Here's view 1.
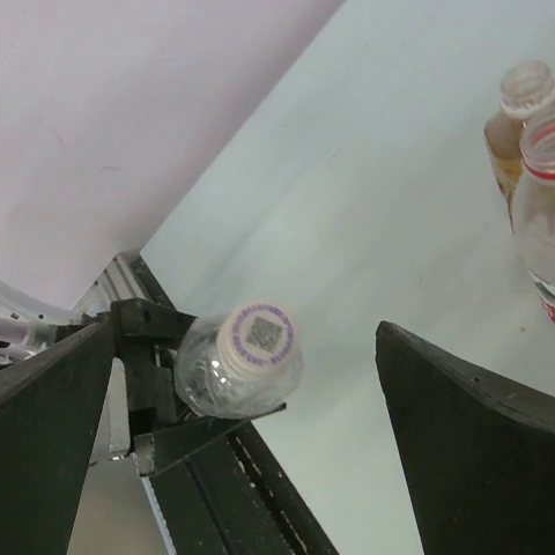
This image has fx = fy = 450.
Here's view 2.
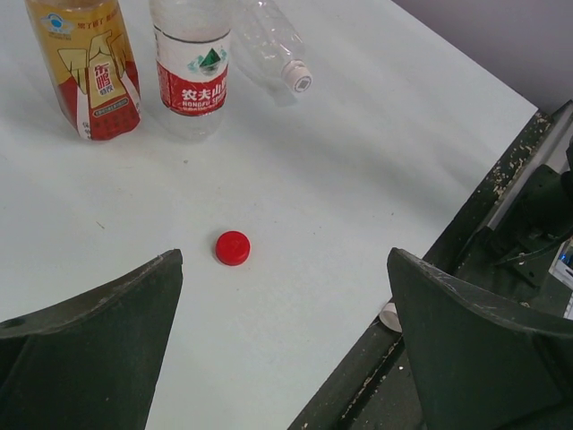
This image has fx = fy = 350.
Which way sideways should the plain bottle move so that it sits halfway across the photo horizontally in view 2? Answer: Right.
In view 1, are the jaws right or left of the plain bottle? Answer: Left.
